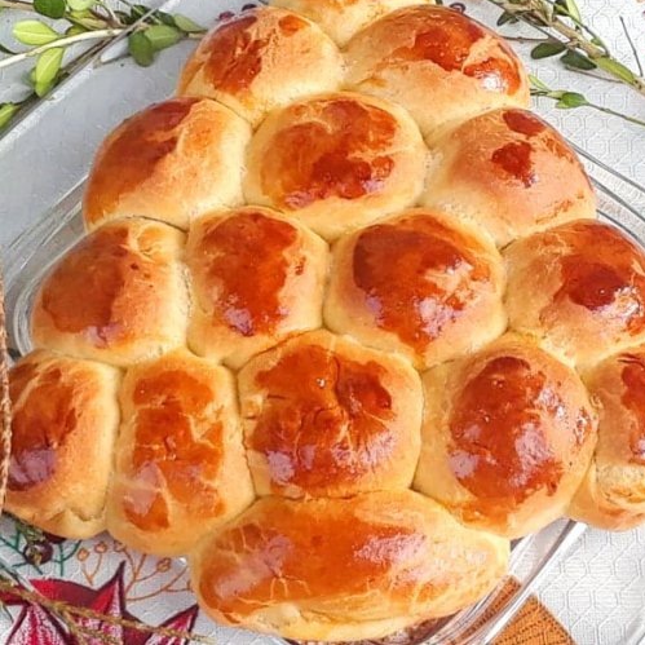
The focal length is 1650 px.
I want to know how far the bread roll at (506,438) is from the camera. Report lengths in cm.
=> 60.1 centimeters, roughly.
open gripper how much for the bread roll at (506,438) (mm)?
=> 62 millimeters or so.
